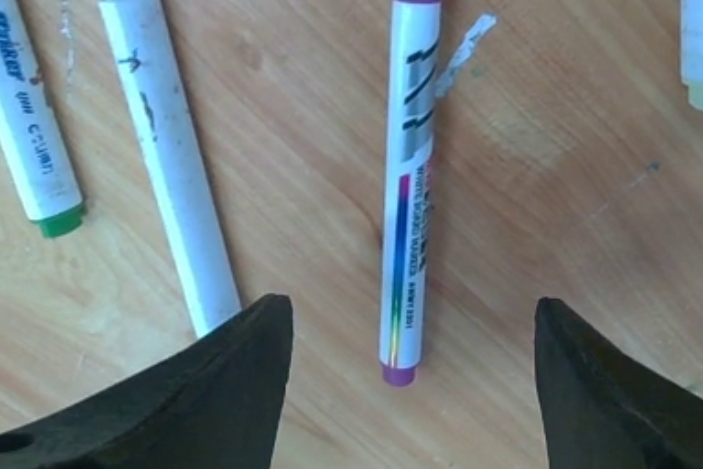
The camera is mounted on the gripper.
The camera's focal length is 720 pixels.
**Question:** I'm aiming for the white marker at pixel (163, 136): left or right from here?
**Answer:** left

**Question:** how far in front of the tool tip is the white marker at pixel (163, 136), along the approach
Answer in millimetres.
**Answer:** 38 millimetres

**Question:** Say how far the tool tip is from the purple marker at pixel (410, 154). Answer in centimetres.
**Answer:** 3.5 centimetres

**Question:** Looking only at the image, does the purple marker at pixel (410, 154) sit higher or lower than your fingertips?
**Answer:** higher

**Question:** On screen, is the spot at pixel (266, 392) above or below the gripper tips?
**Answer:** below

